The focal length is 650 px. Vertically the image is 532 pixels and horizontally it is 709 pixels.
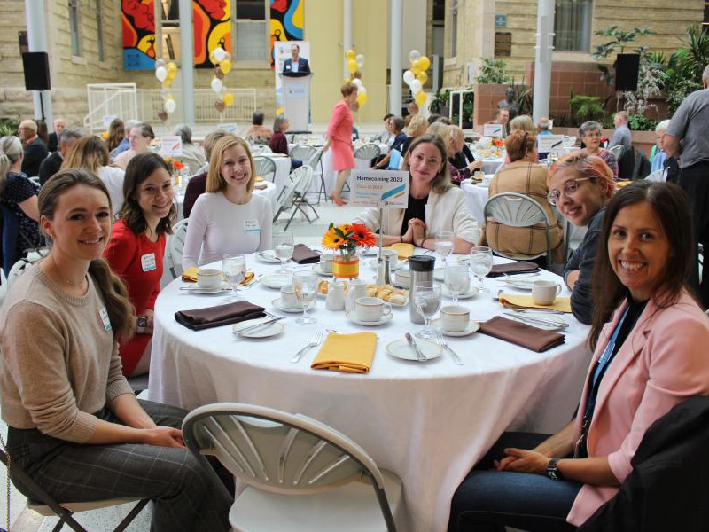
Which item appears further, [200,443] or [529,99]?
[529,99]

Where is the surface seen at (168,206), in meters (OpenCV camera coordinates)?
(-0.82, -0.27, 2.86)

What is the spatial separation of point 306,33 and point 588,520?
21.3m

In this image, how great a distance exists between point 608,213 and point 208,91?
67.6 feet

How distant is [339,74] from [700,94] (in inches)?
680

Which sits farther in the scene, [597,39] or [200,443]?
[597,39]

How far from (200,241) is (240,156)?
49cm

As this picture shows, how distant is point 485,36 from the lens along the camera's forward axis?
18.3 m

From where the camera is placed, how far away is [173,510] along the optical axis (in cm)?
176

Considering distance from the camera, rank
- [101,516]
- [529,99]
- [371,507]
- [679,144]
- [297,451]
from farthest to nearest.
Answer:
1. [529,99]
2. [679,144]
3. [101,516]
4. [371,507]
5. [297,451]

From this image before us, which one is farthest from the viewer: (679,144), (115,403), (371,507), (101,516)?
(679,144)

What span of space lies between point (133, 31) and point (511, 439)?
23140 millimetres

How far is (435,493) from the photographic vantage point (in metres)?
1.74

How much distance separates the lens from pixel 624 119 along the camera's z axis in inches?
350

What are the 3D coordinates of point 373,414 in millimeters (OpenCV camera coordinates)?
(52, 402, 1751)

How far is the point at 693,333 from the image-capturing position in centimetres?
144

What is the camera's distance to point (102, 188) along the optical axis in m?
1.92

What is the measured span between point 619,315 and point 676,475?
55 cm

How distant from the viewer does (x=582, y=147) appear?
8821 millimetres

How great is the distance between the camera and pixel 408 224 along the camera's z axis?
3585 mm

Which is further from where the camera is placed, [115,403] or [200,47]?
[200,47]

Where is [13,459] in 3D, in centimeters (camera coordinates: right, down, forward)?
(-90, 51, 171)

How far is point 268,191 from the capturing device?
19.5 feet
